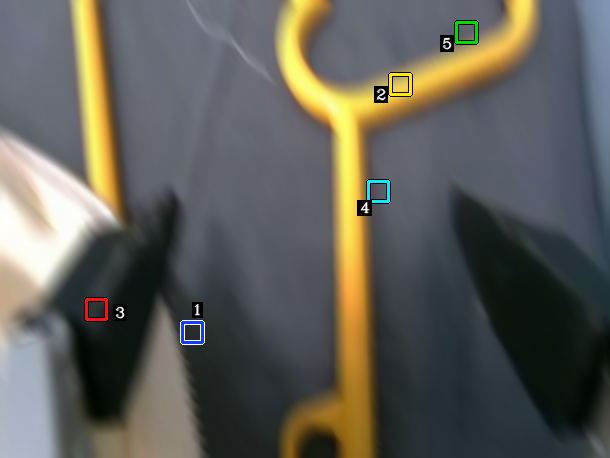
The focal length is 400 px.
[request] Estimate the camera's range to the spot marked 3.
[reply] about 0.080 meters
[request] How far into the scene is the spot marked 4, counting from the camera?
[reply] about 0.159 meters
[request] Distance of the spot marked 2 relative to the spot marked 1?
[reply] about 0.113 meters
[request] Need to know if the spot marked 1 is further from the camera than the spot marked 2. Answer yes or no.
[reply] no
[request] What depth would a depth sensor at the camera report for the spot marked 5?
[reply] about 0.188 meters
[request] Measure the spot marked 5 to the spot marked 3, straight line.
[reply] about 0.181 meters
